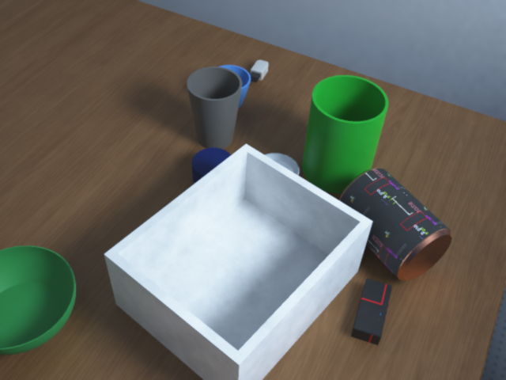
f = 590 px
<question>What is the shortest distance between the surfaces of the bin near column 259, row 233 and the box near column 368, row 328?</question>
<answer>1.6 centimetres</answer>
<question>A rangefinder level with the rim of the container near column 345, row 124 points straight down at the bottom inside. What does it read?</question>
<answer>11.0 centimetres</answer>
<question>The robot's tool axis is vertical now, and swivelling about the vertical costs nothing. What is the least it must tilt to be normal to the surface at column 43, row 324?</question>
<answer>0°</answer>
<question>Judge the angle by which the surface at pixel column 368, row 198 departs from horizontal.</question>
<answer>35°</answer>
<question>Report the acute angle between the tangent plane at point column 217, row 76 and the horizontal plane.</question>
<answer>83°</answer>
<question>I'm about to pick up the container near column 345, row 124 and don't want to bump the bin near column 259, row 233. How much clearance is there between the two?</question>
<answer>7.2 centimetres</answer>
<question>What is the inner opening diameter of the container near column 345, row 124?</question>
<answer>8.0 centimetres</answer>
